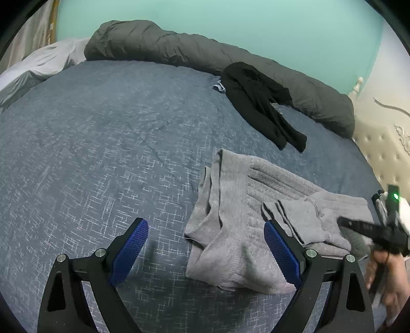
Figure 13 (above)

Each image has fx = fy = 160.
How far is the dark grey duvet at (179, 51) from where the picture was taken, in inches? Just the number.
22.6

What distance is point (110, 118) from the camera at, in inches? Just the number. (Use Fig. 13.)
10.7

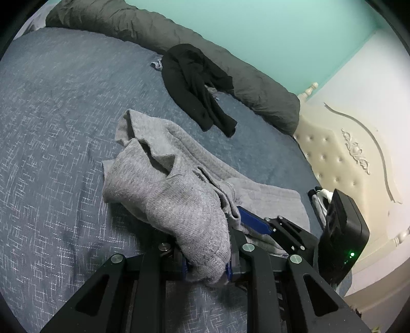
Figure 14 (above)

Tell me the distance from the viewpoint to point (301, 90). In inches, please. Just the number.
42.6

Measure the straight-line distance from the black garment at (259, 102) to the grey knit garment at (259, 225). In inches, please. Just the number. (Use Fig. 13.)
18.2

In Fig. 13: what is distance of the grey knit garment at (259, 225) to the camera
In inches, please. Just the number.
7.0

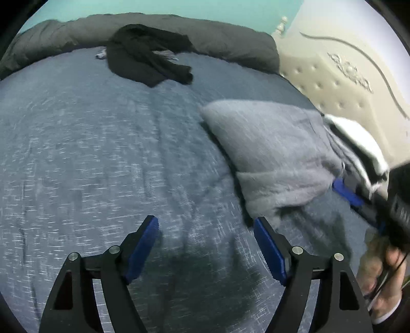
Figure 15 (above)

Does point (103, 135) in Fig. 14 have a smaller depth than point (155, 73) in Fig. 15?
yes

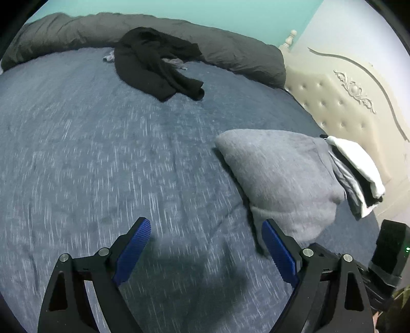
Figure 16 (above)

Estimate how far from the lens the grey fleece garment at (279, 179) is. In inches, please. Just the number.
7.2

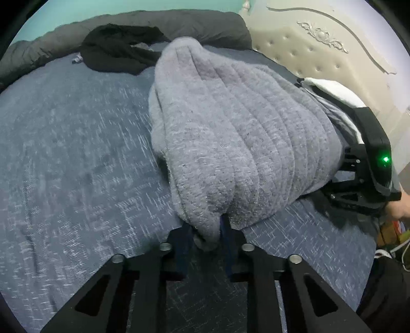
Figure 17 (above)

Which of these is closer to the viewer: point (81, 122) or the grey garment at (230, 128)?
grey garment at (230, 128)

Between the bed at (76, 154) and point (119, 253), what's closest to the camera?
point (119, 253)

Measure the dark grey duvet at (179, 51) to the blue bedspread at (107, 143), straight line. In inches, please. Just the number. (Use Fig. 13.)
24.9

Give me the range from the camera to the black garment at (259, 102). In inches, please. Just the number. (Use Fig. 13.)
19.4

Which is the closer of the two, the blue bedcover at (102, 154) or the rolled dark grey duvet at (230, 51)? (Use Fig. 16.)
blue bedcover

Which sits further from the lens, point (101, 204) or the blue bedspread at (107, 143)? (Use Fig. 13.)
blue bedspread at (107, 143)

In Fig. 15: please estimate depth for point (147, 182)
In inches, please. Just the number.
7.0

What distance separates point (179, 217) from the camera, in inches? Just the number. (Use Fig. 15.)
6.7

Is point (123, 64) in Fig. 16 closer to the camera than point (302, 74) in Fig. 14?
yes

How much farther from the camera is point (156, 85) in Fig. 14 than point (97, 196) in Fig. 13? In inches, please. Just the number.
8.3

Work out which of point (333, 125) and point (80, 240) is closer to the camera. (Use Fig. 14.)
point (80, 240)

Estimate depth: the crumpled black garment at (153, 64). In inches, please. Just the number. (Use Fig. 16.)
14.4

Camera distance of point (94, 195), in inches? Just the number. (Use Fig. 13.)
6.5

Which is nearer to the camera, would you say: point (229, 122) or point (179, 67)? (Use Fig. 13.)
point (229, 122)

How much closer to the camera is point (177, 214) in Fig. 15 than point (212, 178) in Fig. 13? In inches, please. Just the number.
1.3

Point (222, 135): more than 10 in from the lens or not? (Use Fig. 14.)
yes

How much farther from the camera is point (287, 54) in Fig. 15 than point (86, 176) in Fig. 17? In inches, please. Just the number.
26.5

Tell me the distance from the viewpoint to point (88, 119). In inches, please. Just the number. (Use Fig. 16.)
7.8

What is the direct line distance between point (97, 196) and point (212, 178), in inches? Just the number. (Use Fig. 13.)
6.1

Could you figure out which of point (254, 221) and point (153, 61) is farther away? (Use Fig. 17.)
point (153, 61)

